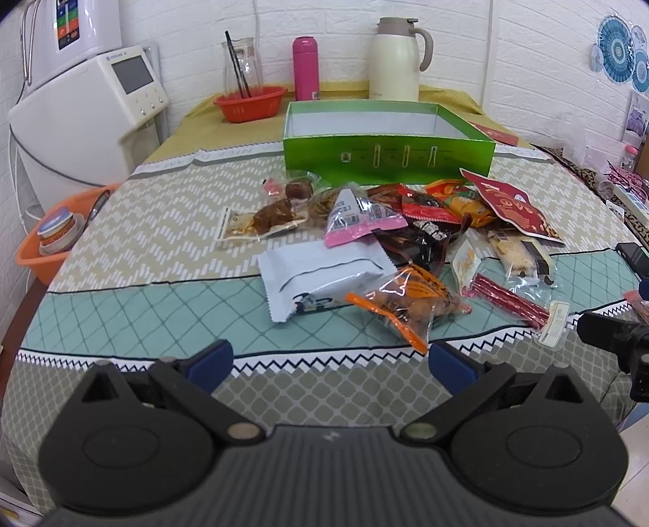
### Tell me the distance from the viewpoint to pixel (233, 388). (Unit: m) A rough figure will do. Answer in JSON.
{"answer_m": 0.18}

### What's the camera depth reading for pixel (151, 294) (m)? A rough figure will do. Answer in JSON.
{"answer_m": 0.24}

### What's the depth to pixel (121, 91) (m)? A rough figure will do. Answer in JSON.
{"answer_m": 0.46}

